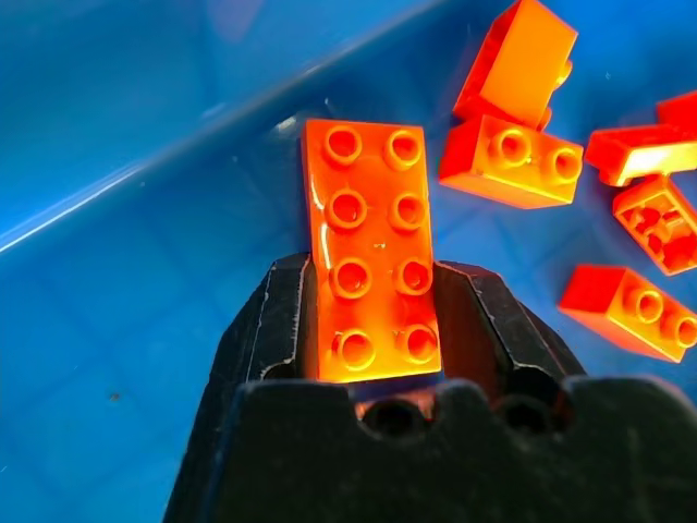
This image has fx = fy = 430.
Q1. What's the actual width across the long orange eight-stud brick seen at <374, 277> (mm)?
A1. I'd say 32mm.

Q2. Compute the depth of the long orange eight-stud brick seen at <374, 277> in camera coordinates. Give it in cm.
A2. 11.1cm.

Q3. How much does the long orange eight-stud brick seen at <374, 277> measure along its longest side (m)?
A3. around 0.066m

